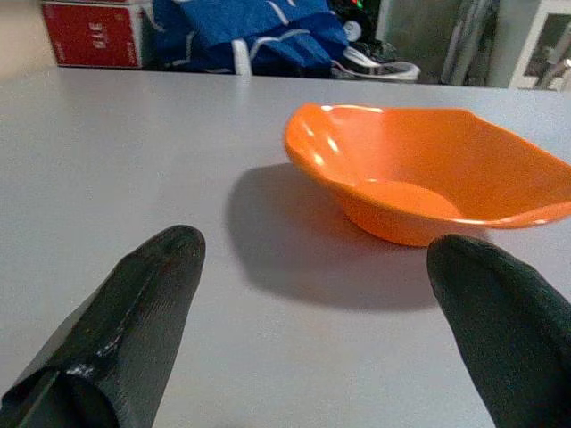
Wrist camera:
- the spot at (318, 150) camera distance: 29cm
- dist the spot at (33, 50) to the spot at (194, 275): 73cm
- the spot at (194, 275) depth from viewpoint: 10cm
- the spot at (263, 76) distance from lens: 70cm
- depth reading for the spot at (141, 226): 26cm
